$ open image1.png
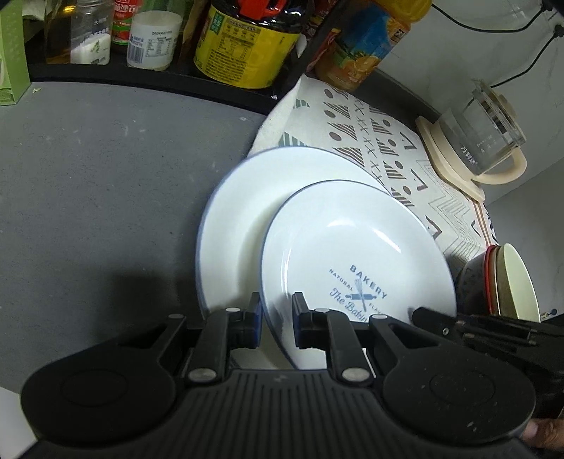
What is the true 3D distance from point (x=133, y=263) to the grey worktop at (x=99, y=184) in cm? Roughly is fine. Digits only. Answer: 7
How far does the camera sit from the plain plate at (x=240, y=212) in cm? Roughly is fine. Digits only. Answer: 17
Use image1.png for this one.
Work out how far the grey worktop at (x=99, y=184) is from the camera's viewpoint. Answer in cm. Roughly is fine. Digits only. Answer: 17
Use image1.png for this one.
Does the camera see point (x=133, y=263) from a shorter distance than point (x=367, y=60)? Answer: yes
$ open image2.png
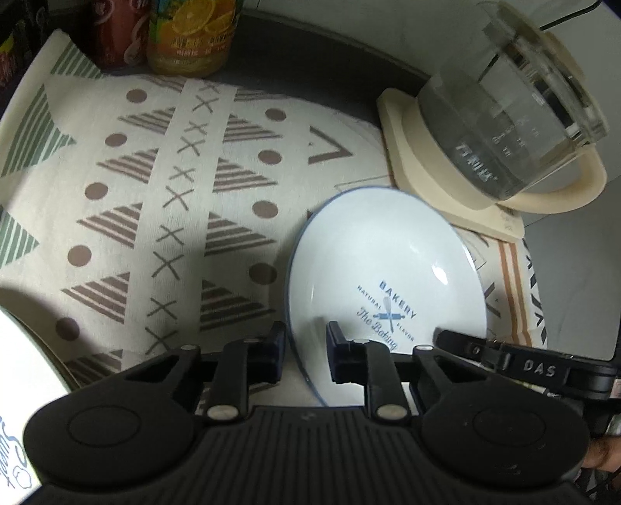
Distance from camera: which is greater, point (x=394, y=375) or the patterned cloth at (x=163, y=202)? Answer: patterned cloth at (x=163, y=202)
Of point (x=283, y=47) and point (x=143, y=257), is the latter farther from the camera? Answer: no
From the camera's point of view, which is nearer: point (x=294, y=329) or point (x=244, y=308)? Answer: point (x=294, y=329)
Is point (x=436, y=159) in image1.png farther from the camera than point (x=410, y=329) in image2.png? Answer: yes
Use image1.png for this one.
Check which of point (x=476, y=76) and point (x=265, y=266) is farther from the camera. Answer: point (x=476, y=76)
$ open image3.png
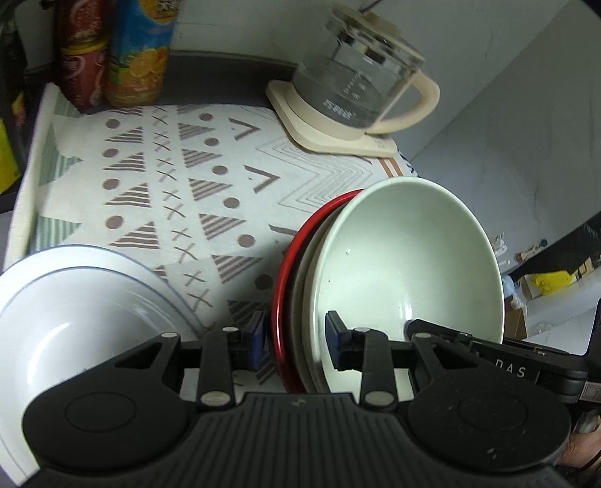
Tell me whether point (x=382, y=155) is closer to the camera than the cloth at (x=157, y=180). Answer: no
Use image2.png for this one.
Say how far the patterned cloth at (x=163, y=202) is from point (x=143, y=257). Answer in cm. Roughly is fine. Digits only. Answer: 4
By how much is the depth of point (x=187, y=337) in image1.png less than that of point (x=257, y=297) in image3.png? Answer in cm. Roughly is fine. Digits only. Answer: 16
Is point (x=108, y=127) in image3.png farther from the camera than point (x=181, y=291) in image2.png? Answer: yes
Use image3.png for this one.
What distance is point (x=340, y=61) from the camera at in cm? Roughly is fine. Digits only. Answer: 29
